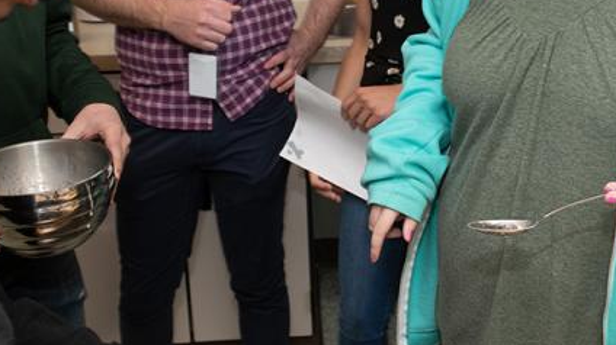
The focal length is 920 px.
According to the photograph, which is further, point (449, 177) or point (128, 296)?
point (128, 296)

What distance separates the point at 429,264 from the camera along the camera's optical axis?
1.40 meters

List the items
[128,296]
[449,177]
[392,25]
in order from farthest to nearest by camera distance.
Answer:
[128,296], [392,25], [449,177]

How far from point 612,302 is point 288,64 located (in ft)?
4.01

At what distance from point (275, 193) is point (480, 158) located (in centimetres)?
112

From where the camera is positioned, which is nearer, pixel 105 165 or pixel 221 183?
pixel 105 165

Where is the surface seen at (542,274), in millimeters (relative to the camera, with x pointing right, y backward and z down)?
(305, -1187, 133)

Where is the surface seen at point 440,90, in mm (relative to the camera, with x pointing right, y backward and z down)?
(203, -1387, -125)

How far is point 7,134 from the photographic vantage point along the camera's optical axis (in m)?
1.61

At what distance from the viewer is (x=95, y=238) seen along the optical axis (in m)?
2.57

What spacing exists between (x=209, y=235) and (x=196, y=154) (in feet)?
1.49

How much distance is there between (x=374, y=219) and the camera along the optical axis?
1.33 m

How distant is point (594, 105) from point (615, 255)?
0.62ft

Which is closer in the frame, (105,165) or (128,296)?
(105,165)

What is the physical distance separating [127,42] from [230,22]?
266 millimetres

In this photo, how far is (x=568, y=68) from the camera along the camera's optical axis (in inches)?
44.2

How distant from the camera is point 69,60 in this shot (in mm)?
1736

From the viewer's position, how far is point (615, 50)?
1.09 m

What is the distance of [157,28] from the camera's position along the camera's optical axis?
6.79ft

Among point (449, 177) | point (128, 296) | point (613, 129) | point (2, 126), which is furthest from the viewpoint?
point (128, 296)

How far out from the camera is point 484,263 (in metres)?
1.25

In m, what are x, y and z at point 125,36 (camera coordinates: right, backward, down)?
(-0.42, -2.16, -0.32)

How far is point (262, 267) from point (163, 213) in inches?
11.6
